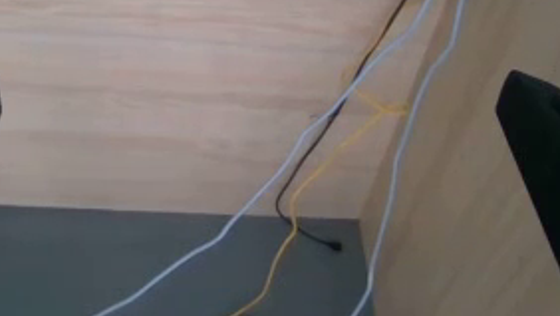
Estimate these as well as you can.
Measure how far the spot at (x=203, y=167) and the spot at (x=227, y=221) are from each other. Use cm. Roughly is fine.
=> 14
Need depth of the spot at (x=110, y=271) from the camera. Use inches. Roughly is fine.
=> 47
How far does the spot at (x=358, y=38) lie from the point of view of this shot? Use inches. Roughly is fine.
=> 39
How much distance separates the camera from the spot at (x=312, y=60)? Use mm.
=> 1026
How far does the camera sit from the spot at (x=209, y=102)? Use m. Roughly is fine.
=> 1.08
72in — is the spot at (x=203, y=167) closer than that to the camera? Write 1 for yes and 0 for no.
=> 1
